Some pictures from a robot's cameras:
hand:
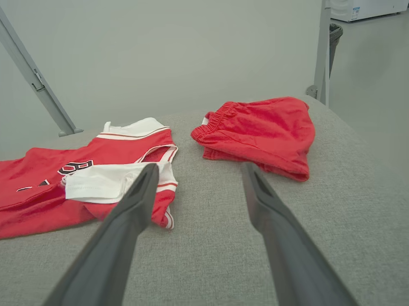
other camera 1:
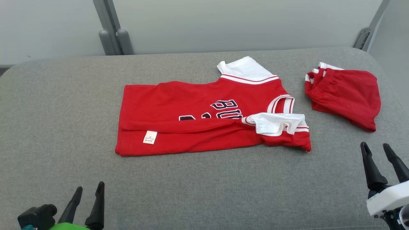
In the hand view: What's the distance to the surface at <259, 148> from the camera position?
~26.5 centimetres
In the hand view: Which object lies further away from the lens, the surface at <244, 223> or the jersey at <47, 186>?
The jersey at <47, 186>
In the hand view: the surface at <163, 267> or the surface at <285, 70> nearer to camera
The surface at <163, 267>
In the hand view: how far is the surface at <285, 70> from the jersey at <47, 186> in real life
~71.7 centimetres
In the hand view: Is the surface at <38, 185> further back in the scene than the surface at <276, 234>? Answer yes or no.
Yes
